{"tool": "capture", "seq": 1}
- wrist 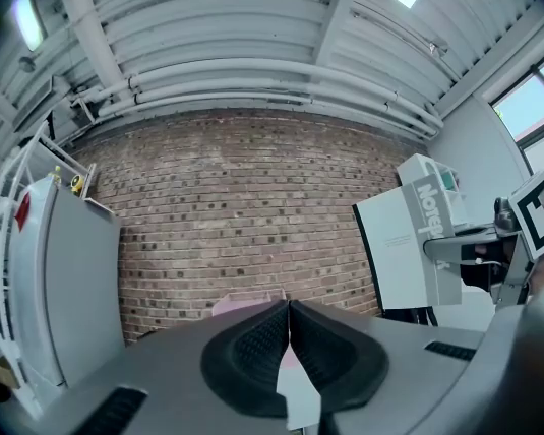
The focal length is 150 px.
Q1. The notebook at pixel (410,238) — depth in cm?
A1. 17.4 cm

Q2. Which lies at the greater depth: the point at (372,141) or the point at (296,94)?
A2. the point at (372,141)

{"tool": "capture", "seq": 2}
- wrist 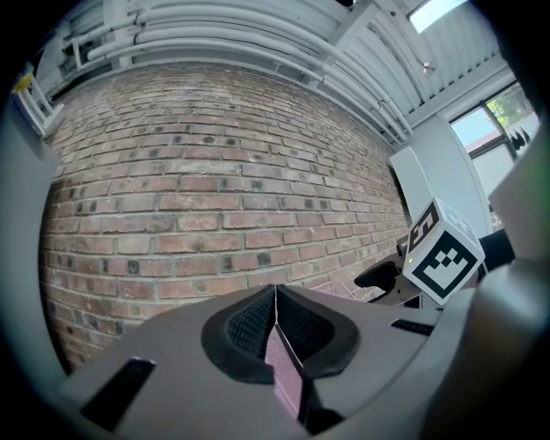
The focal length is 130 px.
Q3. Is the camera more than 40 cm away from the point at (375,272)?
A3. no

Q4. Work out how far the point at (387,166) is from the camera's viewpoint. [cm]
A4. 110.2 cm

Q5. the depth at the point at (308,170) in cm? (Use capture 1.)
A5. 112.5 cm

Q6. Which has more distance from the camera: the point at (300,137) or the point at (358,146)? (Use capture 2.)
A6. the point at (358,146)

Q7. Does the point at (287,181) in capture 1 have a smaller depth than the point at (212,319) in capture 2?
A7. no

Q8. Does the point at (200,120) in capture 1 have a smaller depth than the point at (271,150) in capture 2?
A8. no

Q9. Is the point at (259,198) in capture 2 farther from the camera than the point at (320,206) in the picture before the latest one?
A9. no

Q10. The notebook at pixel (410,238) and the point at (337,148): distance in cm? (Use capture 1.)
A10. 129.8 cm

